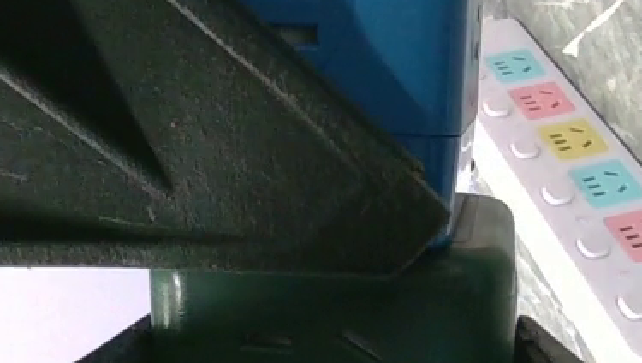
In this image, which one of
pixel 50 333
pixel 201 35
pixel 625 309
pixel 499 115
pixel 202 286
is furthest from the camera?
pixel 50 333

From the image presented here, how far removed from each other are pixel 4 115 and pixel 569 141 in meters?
0.387

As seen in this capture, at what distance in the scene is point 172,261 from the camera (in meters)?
0.097

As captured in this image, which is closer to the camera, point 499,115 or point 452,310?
point 452,310

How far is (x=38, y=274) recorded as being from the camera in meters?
0.707

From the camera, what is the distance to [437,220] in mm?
89

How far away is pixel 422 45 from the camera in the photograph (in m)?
0.095

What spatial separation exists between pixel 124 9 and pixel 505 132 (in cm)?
37.9

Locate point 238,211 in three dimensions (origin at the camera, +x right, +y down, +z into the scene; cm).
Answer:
(-1.0, 0.4, 9.4)

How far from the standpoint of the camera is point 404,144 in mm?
97

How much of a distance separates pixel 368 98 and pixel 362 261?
0.021 meters

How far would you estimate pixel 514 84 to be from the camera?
1.590ft

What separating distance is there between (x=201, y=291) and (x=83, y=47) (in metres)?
0.038

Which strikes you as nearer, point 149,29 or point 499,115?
point 149,29

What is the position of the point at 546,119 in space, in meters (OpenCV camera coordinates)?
(0.141, -0.039, 0.455)

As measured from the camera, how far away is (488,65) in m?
0.503

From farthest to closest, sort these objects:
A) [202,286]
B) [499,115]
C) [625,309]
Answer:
[499,115]
[625,309]
[202,286]

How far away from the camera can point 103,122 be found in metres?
0.096

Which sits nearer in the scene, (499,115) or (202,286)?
(202,286)

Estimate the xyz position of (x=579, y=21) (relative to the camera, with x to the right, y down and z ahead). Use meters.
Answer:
(0.162, -0.099, 0.457)

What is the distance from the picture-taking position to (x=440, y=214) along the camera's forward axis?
0.089m

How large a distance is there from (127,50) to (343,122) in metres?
0.028

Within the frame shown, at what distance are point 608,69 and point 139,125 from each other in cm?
39.5
